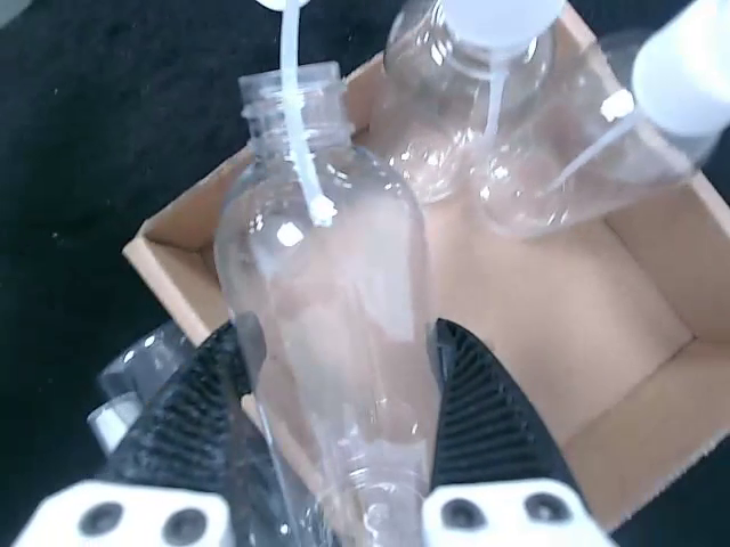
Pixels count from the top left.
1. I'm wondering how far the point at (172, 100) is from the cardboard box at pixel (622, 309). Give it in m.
0.199
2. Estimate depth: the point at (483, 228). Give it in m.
0.208
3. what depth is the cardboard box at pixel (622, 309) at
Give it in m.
0.207
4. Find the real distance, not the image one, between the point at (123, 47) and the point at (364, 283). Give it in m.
0.167
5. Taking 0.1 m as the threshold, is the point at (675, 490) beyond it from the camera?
Yep.
